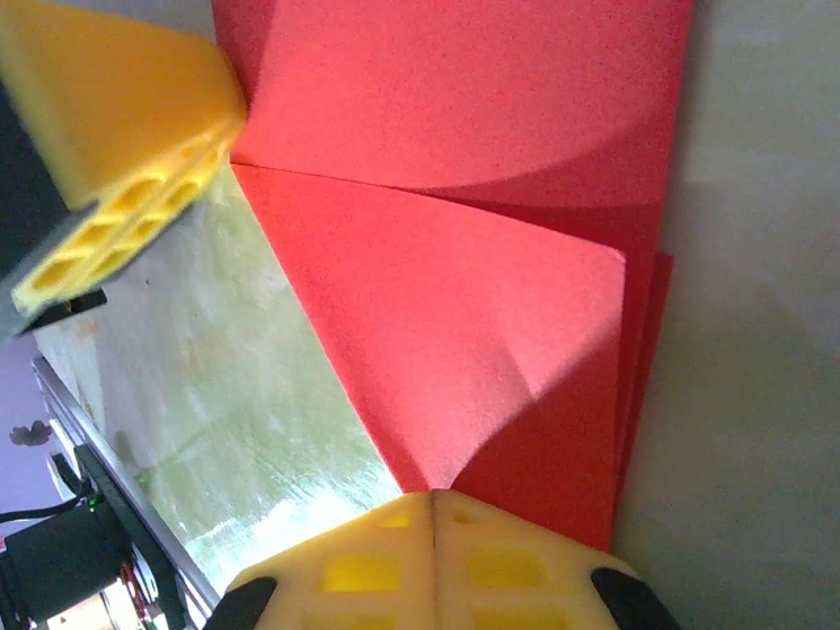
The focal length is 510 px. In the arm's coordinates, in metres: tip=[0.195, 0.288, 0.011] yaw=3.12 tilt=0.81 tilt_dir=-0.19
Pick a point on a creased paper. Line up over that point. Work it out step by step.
Creased paper: pixel (487, 263)
Spot straight below the gripper: (442, 509)
Error right in the image: about 0.011 m
Error up in the image: about 0.048 m
Image right, in the arm's axes = (cos(yaw), sin(yaw)) = (cos(3.12), sin(3.12)) = (-1.000, 0.022)
Image up, in the arm's axes = (-sin(yaw), cos(yaw)) = (-0.022, -1.000)
Move = error right * image right + error up * image up = 0.011 * (-1.000, 0.022) + 0.048 * (-0.022, -1.000) = (-0.012, -0.048) m
New position = tip + move = (0.195, 0.288) + (-0.012, -0.048) = (0.183, 0.240) m
Distance to move = sqrt((-0.012)^2 + (-0.048)^2) = 0.049 m
Already lined up (within 0.02 m)? 0.049 >= 0.02, so no
